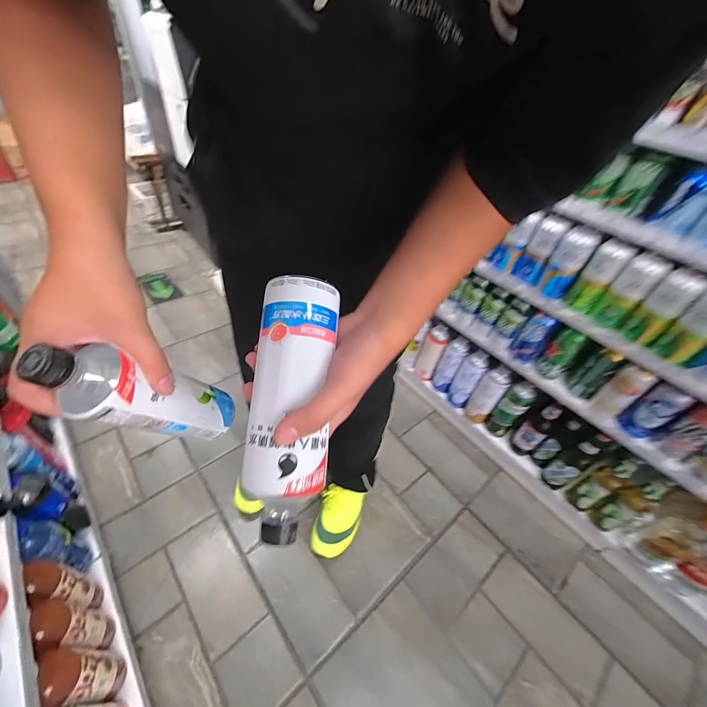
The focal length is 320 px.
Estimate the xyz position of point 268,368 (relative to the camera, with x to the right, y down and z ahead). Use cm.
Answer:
(-6.8, 1.2, 25.4)

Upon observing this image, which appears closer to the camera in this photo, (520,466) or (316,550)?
(316,550)

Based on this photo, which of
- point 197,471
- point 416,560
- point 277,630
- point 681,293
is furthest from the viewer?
point 197,471

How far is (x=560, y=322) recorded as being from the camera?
814 millimetres

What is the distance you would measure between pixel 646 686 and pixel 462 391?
32.17 inches

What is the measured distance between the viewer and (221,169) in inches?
16.24

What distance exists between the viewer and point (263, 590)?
0.81m

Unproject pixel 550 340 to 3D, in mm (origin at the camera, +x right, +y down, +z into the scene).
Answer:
(516, -35, 839)

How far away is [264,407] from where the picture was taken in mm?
247

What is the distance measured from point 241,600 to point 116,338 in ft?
2.73

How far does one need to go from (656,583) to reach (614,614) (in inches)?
5.51

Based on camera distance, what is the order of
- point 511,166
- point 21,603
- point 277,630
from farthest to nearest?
point 277,630
point 21,603
point 511,166

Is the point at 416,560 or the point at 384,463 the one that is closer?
the point at 416,560

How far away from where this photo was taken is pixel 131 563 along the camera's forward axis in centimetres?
81.3

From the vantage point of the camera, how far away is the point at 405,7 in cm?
22.8

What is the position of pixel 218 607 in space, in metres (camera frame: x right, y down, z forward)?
(-0.332, 0.625, 0.789)

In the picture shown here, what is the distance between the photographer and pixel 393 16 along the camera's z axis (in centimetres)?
23.6

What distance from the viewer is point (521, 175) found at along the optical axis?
281mm

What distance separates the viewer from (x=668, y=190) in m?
0.61

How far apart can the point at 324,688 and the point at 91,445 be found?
0.94m

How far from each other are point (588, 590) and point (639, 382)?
657 mm

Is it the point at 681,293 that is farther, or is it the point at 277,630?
the point at 277,630

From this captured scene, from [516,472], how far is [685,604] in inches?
18.60
